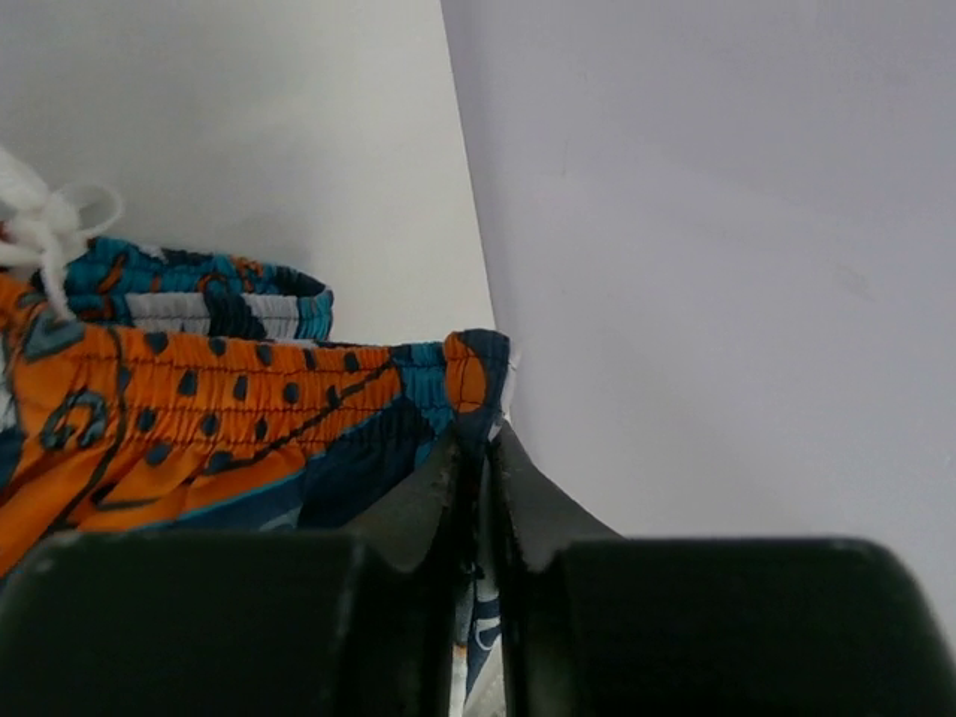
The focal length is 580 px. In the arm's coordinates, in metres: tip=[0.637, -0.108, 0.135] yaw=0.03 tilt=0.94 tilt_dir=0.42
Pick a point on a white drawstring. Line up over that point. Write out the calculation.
White drawstring: pixel (48, 238)
Where the gripper would land: (411, 394)
Offset right in the picture ≈ -0.049 m
Offset up in the picture ≈ 0.041 m
Picture right, in the arm's axes = (cos(yaw), sin(yaw)) = (cos(0.03), sin(0.03)) = (1.000, 0.030)
Picture up, in the arm's axes = (-sin(yaw), cos(yaw)) = (-0.030, 1.000)
Move = offset right · picture right + offset up · picture up = -0.049 · (1.000, 0.030) + 0.041 · (-0.030, 1.000) = (-0.050, 0.040) m
Goal = tip + move = (0.637, -0.108) + (-0.050, 0.040) = (0.587, -0.068) m
Distance to move = √((-0.050)² + 0.040²) = 0.064 m
Lined up already (within 0.02 m)? 0.064 ≥ 0.02, so no
